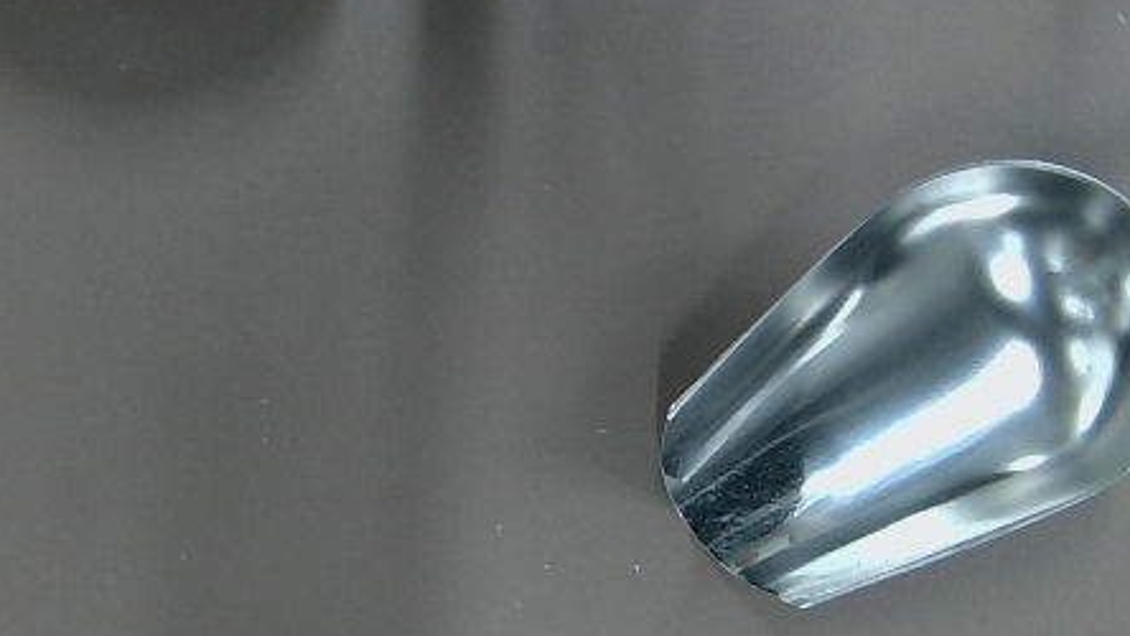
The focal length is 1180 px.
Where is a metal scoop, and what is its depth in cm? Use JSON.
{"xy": [983, 357], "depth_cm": 33.0}
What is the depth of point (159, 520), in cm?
36.4
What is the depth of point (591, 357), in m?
0.36
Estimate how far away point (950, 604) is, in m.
0.35
